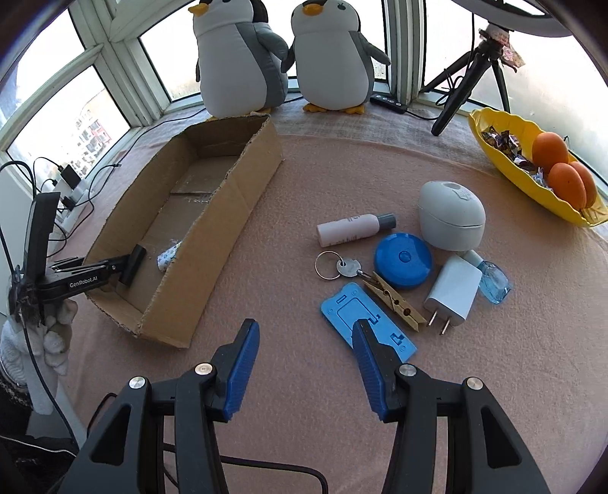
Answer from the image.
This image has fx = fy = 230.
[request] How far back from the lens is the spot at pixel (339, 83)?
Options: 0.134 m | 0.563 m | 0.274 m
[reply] 0.274 m
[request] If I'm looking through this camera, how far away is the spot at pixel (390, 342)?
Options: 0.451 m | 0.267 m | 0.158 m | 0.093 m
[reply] 0.158 m
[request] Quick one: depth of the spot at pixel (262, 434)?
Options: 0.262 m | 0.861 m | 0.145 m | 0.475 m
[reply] 0.145 m
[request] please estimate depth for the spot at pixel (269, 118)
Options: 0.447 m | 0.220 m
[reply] 0.220 m
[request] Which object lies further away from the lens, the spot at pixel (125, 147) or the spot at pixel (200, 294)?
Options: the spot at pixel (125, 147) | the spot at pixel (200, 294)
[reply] the spot at pixel (125, 147)
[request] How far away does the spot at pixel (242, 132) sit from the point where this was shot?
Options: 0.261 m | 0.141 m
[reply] 0.261 m
